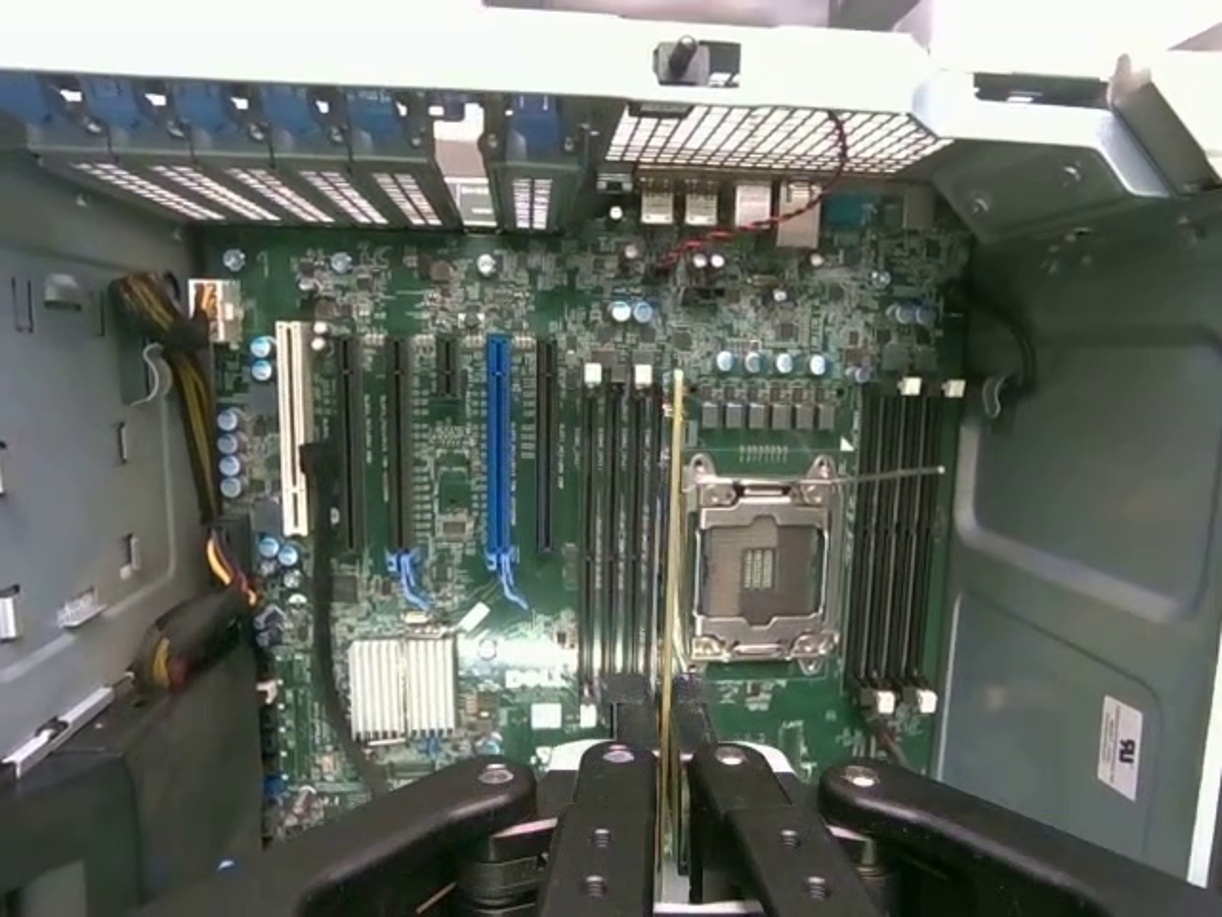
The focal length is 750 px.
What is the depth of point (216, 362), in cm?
30.8
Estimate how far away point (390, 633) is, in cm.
33.1
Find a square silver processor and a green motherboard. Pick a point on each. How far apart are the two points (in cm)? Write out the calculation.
Square silver processor: at (770, 533), depth: about 34.0 cm
Green motherboard: at (485, 377), depth: about 32.0 cm
Difference across the image: about 14.3 cm
Depth difference = 34.0 - 32.0 = 2.0 cm
Distance = sqrt(difference across the image^2 + depth difference^2) = sqrt(14.3^2 + 2.0^2) = 14.4 cm
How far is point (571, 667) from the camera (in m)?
0.34
